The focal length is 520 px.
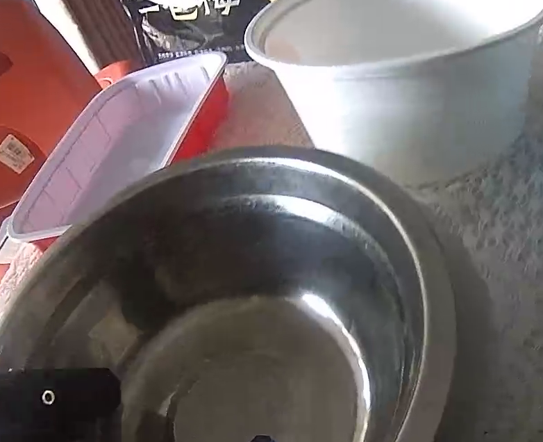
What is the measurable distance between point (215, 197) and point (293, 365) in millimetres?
64

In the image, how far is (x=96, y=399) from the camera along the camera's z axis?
0.161 m

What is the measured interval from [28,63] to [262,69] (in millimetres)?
283

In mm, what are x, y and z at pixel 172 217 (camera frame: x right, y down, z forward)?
(-36, -2, 188)

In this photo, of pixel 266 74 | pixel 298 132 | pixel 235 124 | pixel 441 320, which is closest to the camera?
pixel 441 320

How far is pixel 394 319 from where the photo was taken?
137 mm

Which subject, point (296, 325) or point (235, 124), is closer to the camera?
point (296, 325)

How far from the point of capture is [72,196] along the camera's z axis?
13.66 inches

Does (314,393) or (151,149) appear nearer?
(314,393)

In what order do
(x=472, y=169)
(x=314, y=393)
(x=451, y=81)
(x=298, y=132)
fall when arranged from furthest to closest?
(x=298, y=132)
(x=472, y=169)
(x=451, y=81)
(x=314, y=393)

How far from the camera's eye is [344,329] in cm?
16.3

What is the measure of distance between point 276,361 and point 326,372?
2.0cm

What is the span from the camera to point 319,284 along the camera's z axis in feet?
0.556

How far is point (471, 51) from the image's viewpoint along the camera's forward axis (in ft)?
0.579

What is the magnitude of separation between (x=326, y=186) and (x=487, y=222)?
0.322 feet

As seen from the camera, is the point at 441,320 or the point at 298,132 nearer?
the point at 441,320

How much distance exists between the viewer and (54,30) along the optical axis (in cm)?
52.8

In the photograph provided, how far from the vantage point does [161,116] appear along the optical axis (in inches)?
15.58

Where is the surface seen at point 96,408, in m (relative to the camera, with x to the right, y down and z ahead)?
(-0.062, 0.060, 0.161)

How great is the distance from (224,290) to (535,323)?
0.385 ft

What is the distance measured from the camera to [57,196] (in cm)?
33.5

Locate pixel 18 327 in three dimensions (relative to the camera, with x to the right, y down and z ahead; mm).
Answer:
(-95, 34, 173)

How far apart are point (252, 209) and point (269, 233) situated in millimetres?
10
